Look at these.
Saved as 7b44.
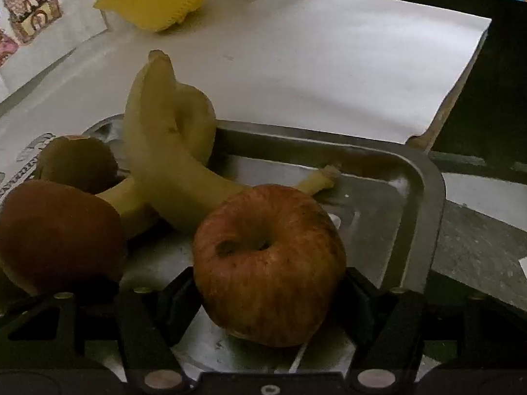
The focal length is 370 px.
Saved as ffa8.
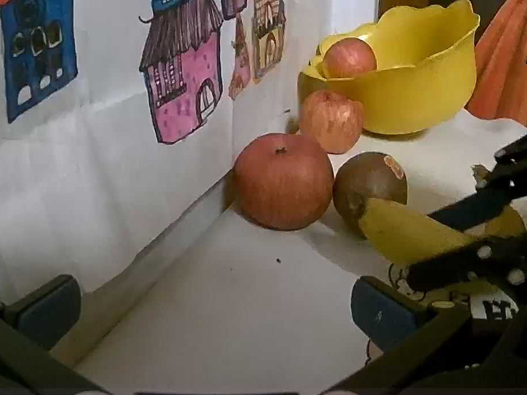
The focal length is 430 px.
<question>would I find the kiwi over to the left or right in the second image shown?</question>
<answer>right</answer>
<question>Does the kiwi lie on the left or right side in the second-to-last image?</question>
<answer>left</answer>
